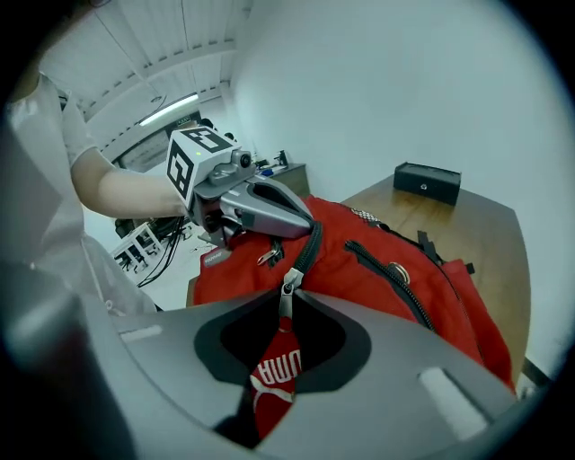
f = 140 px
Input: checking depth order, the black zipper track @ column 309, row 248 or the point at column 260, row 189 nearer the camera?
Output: The black zipper track @ column 309, row 248.
